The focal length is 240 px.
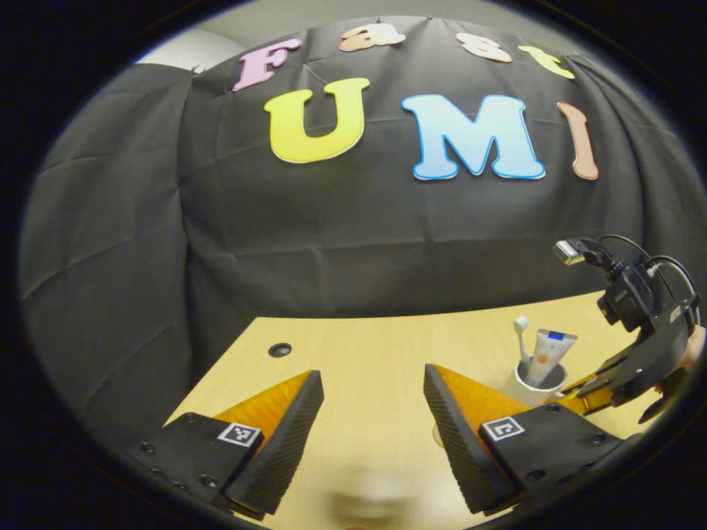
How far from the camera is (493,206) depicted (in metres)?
0.601

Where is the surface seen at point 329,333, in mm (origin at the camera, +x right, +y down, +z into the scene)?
(-69, 217, 630)

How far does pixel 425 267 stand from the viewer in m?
0.701

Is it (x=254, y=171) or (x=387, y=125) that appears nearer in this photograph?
(x=387, y=125)

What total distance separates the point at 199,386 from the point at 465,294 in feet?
2.703

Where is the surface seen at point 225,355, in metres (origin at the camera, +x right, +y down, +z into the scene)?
(-0.359, 0.280, 0.536)

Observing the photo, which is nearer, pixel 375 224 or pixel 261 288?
pixel 375 224

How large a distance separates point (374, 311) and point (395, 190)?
1.474 feet

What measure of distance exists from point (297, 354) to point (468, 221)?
0.641 m

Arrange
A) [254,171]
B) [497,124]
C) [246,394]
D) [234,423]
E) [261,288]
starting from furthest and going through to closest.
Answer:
[261,288] > [254,171] > [497,124] > [246,394] > [234,423]

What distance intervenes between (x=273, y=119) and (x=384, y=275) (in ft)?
2.480

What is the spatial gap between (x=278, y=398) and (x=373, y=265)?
64.5 cm

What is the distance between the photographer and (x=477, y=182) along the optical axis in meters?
0.597

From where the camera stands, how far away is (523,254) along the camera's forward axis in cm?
60.9

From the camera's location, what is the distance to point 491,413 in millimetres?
71

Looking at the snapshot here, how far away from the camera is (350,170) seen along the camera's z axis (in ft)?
2.204

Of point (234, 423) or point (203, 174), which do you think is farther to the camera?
point (203, 174)

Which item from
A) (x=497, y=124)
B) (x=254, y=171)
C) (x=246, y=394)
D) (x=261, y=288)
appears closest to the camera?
(x=246, y=394)

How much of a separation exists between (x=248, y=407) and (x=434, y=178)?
2.383ft

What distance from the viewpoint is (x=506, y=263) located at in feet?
2.071

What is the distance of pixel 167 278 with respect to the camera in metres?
0.807

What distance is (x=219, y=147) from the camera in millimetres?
721

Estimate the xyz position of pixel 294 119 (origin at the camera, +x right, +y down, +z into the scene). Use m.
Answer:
(-0.217, -0.577, 0.653)
